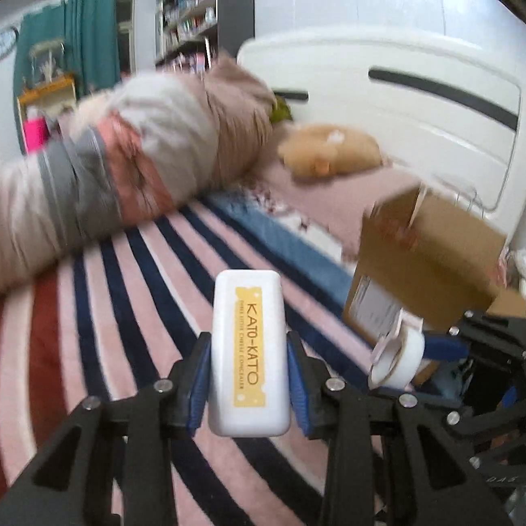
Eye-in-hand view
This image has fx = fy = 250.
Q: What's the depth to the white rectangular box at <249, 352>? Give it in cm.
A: Estimated at 10.6cm.
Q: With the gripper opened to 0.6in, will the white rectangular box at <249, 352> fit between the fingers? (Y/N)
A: N
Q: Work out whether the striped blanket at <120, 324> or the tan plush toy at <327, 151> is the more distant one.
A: The tan plush toy lies farther out.
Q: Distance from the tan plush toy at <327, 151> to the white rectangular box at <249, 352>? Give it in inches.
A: Just about 20.7in.
